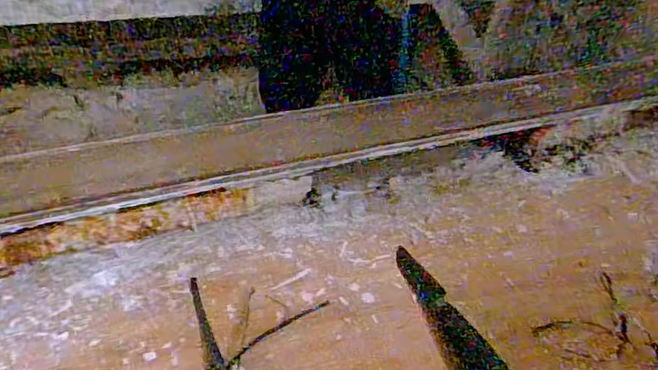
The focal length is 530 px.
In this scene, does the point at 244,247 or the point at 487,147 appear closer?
the point at 244,247

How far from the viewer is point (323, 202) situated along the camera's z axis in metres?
0.668

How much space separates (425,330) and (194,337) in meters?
0.225

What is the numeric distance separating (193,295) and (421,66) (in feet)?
1.646

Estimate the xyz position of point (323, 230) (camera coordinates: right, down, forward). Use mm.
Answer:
(-7, 55, 633)

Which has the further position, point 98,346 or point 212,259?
point 212,259

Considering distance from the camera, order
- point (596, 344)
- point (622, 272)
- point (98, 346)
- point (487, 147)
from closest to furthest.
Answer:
point (98, 346) → point (596, 344) → point (622, 272) → point (487, 147)

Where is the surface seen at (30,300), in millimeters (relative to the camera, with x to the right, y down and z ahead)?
(-294, 114, 513)

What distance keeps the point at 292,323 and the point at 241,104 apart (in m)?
0.430

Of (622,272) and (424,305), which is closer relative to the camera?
(424,305)

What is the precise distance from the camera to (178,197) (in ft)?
1.923

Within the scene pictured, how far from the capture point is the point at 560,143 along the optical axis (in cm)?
82.3

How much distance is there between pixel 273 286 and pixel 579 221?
40.8 cm

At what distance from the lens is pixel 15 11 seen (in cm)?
125.0

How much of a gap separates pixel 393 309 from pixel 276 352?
0.130 metres

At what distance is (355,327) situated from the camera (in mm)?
521

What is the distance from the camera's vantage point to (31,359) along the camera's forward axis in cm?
46.0

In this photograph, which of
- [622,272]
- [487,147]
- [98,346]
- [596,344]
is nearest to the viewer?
[98,346]

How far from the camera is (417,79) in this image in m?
0.829

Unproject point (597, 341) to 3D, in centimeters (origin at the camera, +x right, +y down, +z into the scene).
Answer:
(27.0, 15.8, 53.1)

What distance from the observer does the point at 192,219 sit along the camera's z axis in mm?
599

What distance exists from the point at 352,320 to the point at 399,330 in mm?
48

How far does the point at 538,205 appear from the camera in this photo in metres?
0.719
